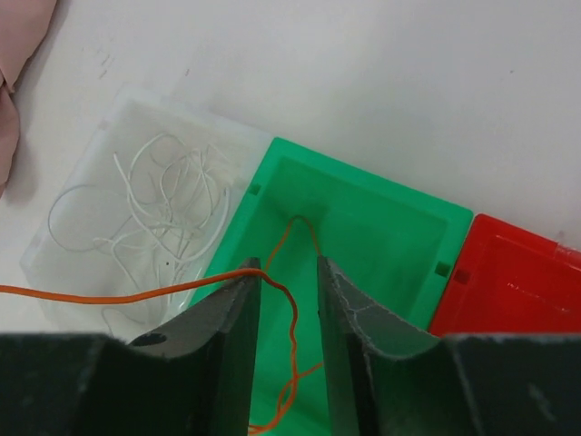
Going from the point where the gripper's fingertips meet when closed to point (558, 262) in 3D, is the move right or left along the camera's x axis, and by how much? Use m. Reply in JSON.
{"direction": "right", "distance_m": 0.132}

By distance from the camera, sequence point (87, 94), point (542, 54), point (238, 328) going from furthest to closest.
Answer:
1. point (87, 94)
2. point (542, 54)
3. point (238, 328)

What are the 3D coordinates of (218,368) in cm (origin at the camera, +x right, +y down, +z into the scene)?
(-1.2, 2.5, 6.4)

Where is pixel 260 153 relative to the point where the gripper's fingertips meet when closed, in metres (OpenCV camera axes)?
(-0.017, -0.056, 0.087)

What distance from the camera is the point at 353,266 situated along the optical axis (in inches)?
11.13

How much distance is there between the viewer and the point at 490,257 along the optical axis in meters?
0.211

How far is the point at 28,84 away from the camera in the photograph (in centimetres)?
39.5

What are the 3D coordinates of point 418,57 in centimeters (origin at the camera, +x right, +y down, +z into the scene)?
(10.3, -12.9, 31.5)

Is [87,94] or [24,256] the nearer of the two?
[24,256]

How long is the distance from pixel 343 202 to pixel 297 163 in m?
0.047

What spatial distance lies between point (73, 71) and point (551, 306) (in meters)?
0.455

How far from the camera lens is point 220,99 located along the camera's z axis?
0.344 metres

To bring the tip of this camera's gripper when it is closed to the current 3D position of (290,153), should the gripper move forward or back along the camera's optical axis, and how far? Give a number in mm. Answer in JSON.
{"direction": "forward", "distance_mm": 81}

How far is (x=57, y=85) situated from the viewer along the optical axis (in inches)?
15.23

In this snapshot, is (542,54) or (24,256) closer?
(24,256)

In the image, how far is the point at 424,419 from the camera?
0.129 ft

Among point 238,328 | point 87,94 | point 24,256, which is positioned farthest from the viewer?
point 87,94

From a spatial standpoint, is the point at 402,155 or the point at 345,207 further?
the point at 402,155

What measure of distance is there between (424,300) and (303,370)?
11.6 cm

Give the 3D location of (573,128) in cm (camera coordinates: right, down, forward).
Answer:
(20.2, -6.4, 27.7)

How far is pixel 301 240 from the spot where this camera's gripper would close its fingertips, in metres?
0.146

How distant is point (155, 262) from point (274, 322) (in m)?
0.110

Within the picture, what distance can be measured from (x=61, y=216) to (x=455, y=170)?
0.901 ft

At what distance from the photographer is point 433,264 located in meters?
0.201

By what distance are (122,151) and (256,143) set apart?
104 mm

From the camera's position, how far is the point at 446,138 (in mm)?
294

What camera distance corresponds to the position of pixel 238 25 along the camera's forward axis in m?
0.359
